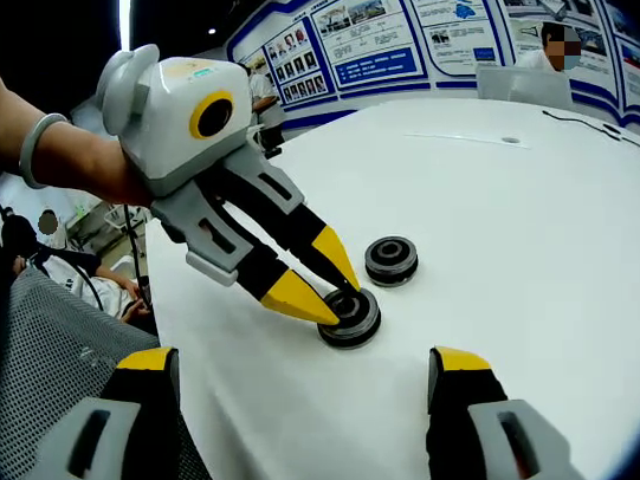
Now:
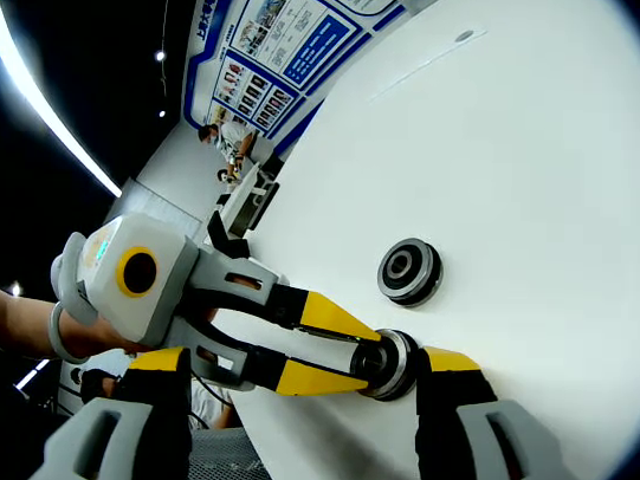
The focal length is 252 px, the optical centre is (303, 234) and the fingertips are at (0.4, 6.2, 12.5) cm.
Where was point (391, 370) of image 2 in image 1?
[358, 319]
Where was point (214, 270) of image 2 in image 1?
[252, 164]
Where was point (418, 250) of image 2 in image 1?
[408, 248]
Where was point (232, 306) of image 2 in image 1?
[243, 204]
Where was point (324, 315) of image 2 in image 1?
[331, 249]
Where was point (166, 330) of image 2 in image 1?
[177, 187]
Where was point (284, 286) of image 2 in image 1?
[307, 210]
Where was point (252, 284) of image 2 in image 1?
[281, 193]
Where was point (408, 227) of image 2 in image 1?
[404, 230]
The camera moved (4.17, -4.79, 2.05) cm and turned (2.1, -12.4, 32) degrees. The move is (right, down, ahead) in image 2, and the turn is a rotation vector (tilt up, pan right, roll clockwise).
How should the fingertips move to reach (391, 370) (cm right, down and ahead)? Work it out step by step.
In image 1: (358, 319)
Lens distortion: too large to triangulate
Depth ≈ 11.1 cm
Right of the camera ≈ 4.6 cm
Down from the camera ≈ 7.0 cm
Offset = (right, down, depth) − fingertips = (4.6, 7.0, 11.1) − (0.4, 6.2, 12.5) = (4.2, 0.8, -1.4) cm
Would the fingertips close on that exact spot? maybe
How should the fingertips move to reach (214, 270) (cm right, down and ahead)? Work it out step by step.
In image 1: (252, 164)
Lens distortion: small
Corrected for the turn = (252, 164) rotated by (-2.1, 12.4, -32) degrees = (279, 197)
Shift in y = 197 − 270 = -73 px
Pixels from centre = 197 − 234 = -37 px
Depth = (focal length × move down − pixels from centre × move ahead) / shift = (252 × (-4.79) − (-37) × 2.05) / (-73) = (-1207.08 − (-75.85)) / (-73) = -1131.23 / (-73) = 15.5 cm
Right of the camera ≈ -5.8 cm
Down from the camera ≈ 2.3 cm
Offset = (right, down, depth) − fingertips = (-5.8, 2.3, 15.5) − (0.4, 6.2, 12.5) = (-6.2, -3.9, 3.0) cm
Would the fingertips close on that exact spot? no
